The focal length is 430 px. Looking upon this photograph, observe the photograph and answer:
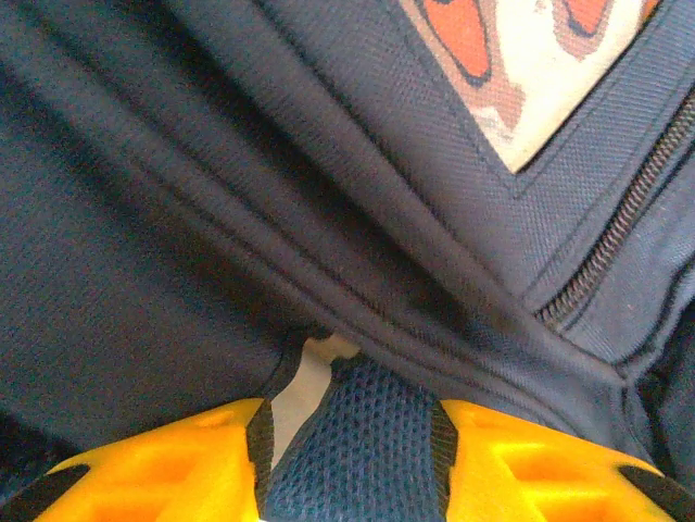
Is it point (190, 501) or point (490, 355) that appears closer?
point (190, 501)

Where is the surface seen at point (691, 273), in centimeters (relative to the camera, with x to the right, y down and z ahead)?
(9.7, 0.3, 11.9)

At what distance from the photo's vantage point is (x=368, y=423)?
10.1 centimetres

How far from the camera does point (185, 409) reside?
0.263 feet

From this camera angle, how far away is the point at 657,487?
0.192ft

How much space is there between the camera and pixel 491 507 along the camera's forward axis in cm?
6.2

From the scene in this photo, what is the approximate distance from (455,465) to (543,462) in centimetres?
1.6

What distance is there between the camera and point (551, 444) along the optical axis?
0.07 metres

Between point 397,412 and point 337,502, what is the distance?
0.03 metres

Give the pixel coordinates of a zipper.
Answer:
(620, 228)

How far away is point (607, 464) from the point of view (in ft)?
0.21

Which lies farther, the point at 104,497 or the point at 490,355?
the point at 490,355

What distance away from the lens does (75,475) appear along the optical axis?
61mm

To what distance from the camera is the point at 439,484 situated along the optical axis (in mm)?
91

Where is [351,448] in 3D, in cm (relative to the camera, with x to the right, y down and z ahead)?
(0.1, 4.4, 10.1)

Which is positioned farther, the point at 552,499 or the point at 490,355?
the point at 490,355

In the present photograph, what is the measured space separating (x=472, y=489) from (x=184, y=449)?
0.157 ft

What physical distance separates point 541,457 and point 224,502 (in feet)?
0.17
